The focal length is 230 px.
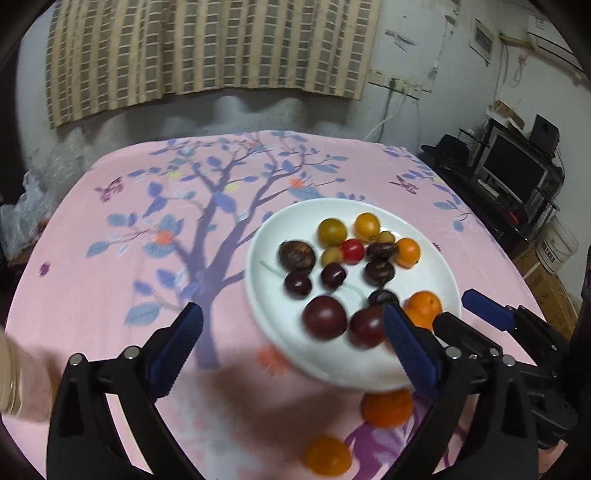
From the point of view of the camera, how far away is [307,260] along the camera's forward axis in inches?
9.44

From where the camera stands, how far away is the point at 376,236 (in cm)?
29.1

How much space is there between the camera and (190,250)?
0.258 m

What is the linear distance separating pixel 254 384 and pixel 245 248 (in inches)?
6.28

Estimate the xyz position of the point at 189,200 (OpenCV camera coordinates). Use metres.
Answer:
(-0.158, -0.066, 0.320)

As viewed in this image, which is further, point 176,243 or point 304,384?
point 176,243

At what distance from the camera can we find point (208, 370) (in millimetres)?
168

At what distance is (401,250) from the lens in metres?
0.266

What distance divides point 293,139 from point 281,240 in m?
0.343

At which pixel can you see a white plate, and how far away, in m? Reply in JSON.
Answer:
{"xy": [258, 265], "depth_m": 0.229}

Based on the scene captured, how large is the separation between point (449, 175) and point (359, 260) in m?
1.102

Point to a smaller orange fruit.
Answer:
(328, 456)

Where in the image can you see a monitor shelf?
(512,174)

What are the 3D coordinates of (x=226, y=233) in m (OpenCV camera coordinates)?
(-0.085, -0.012, 0.285)

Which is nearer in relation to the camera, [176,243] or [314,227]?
[176,243]

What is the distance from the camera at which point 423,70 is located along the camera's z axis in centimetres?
78.5

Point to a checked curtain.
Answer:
(207,48)

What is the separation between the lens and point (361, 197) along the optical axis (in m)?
0.390

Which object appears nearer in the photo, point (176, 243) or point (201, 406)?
point (201, 406)

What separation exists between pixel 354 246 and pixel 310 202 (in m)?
0.090

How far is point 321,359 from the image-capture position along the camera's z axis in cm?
18.2
